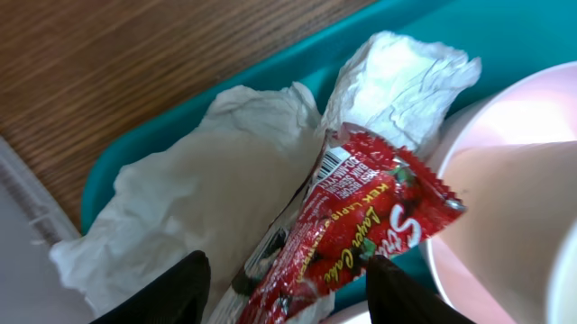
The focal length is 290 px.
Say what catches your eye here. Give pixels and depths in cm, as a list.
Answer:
- red snack wrapper [361, 229]: 11.3 cm

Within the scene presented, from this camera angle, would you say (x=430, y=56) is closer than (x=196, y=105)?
Yes

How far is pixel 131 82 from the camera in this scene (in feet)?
0.484

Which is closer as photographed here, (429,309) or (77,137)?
(429,309)

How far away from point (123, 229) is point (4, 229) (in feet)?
0.262

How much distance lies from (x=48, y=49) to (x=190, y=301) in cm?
14.7

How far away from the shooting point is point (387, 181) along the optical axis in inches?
4.10

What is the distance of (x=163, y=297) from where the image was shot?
0.063 metres

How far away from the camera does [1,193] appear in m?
0.151

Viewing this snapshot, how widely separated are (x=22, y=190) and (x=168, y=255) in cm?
9.0

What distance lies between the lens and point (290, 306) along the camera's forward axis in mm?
121

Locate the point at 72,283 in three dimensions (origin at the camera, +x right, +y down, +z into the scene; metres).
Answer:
(-0.095, 0.053, 0.127)

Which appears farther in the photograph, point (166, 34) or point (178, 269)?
point (166, 34)

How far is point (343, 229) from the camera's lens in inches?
4.52

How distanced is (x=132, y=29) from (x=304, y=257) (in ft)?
0.447

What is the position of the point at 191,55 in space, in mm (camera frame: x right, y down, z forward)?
(-49, -54, 146)

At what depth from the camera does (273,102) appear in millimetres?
141

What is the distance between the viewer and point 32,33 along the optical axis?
0.465ft
